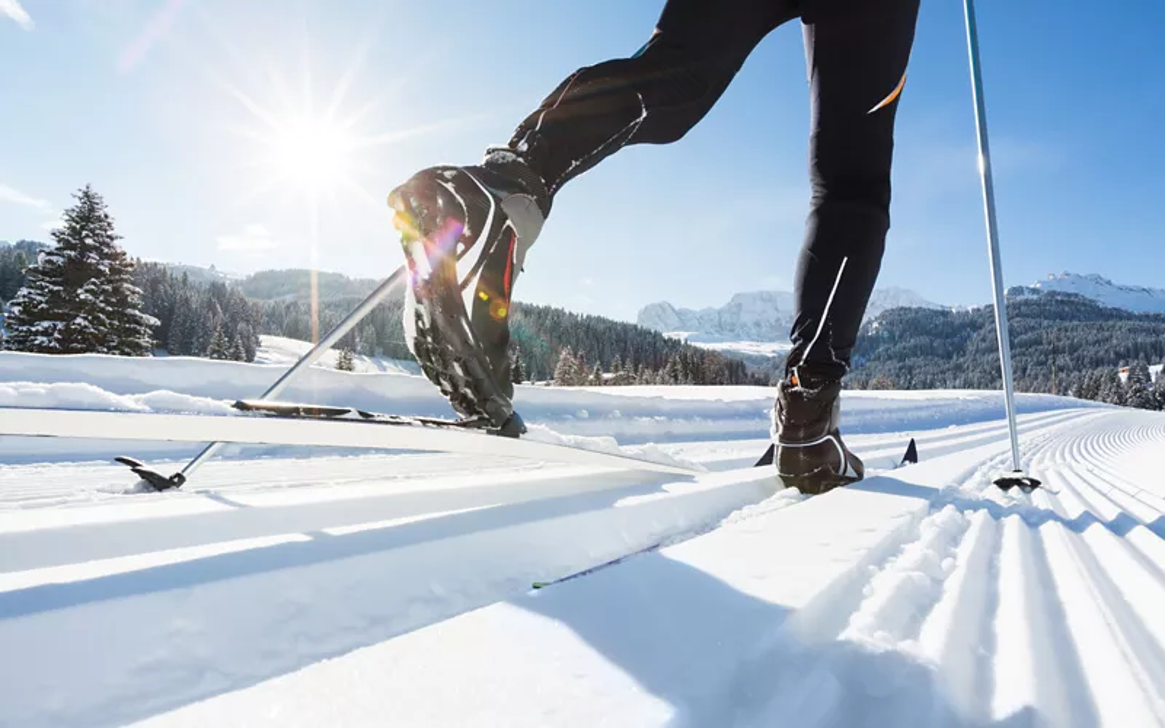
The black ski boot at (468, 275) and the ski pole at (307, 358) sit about 22.3 centimeters from each other.
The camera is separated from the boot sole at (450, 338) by 81.6 centimeters.
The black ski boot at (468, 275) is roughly 11.8 centimeters across.
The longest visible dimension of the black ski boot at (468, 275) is 28.1 centimeters.
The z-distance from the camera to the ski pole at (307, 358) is 86.4 centimeters.
